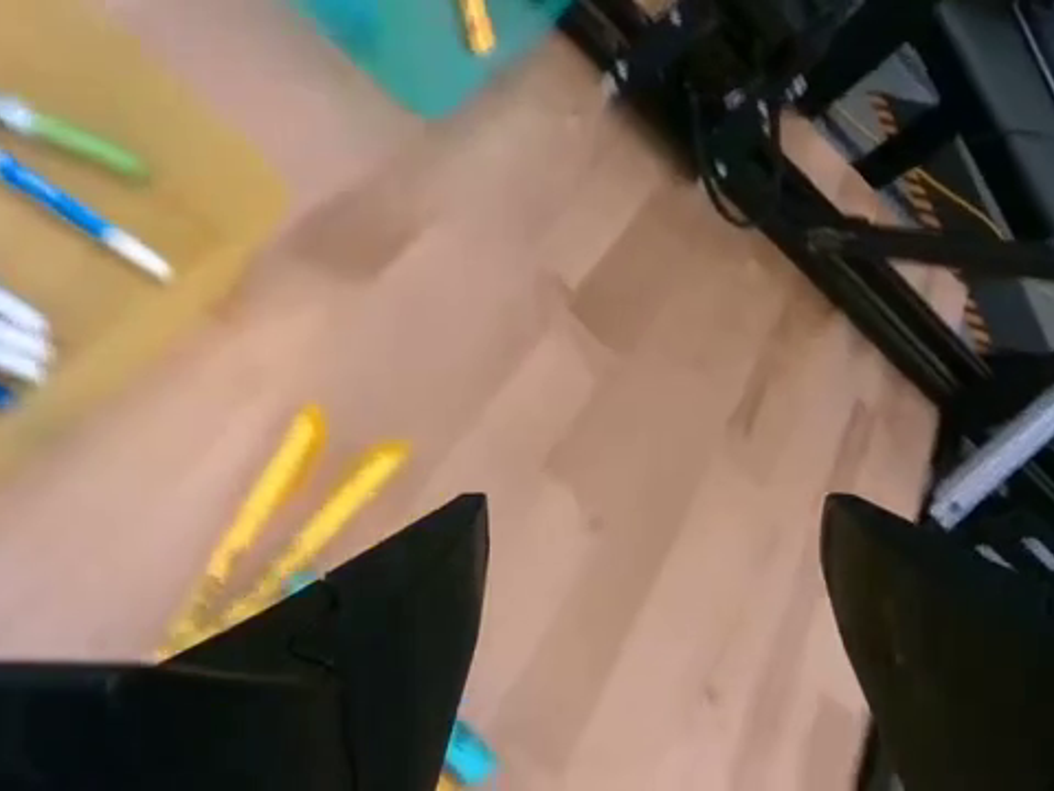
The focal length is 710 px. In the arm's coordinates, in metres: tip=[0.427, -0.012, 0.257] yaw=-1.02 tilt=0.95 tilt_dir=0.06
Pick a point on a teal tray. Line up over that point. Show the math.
Teal tray: at (398, 36)
Spot straight below the gripper: (266, 669)
Gap right in the picture ≈ 0.006 m
Gap up in the picture ≈ 0.371 m
Picture right, in the arm's axes = (cos(yaw), sin(yaw)) = (cos(-1.02), sin(-1.02)) = (0.523, -0.852)
Picture up, in the arm's axes = (-sin(yaw), cos(yaw)) = (0.852, 0.523)
Move = gap right × picture right + gap up × picture up = 0.006 × (0.523, -0.852) + 0.371 × (0.852, 0.523) = (0.319, 0.189) m
New position = tip + move = (0.427, -0.012) + (0.319, 0.189) = (0.746, 0.177) m
Length of the move = √(0.319² + 0.189²) = 0.371 m
Lined up before the move (within 0.02 m)? 0.371 ≥ 0.02, so no
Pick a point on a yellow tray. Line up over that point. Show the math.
Yellow tray: at (31, 47)
Spot straight below the gripper: (266, 669)
Gap right in the picture ≈ -0.159 m
Gap up in the picture ≈ 0.271 m
Picture right, in the arm's axes = (cos(yaw), sin(yaw)) = (cos(-1.02), sin(-1.02)) = (0.523, -0.852)
Picture up, in the arm's axes = (-sin(yaw), cos(yaw)) = (0.852, 0.523)
Move = gap right × picture right + gap up × picture up = -0.159 × (0.523, -0.852) + 0.271 × (0.852, 0.523) = (0.148, 0.277) m
New position = tip + move = (0.427, -0.012) + (0.148, 0.277) = (0.575, 0.265) m
Length of the move = √(0.148² + 0.277²) = 0.314 m
Lined up before the move (within 0.02 m)? 0.314 ≥ 0.02, so no
